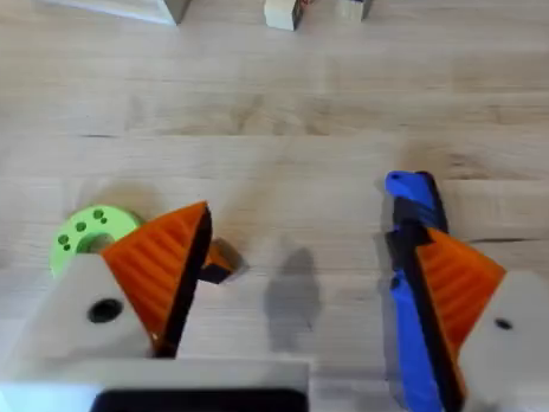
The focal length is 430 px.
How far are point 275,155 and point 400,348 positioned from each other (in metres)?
0.210

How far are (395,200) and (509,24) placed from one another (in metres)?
0.236

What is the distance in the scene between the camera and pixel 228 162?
432 mm

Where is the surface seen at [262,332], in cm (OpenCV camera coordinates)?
(-1.1, 11.2, 39.0)

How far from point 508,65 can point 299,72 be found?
21.3 cm

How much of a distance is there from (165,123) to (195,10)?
13.8 cm

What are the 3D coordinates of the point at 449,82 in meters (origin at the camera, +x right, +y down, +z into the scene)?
(0.177, -0.126, 0.427)

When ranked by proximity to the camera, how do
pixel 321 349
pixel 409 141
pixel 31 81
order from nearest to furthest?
pixel 321 349
pixel 409 141
pixel 31 81

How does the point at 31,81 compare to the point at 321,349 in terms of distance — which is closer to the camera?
the point at 321,349

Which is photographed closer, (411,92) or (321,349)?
(321,349)

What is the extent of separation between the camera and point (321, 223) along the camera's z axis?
0.408 meters

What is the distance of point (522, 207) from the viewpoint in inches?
15.37

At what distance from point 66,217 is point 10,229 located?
0.187 feet

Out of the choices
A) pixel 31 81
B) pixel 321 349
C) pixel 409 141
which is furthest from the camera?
pixel 31 81

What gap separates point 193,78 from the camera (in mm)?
459

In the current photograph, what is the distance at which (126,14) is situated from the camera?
0.485m

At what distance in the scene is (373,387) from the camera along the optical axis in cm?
36.9

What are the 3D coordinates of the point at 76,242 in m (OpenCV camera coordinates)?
(-0.181, 0.033, 0.409)

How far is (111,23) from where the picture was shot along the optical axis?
48.7cm

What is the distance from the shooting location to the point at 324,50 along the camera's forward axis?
45.1 centimetres

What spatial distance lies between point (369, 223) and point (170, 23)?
0.303 m

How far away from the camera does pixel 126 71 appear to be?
470 millimetres
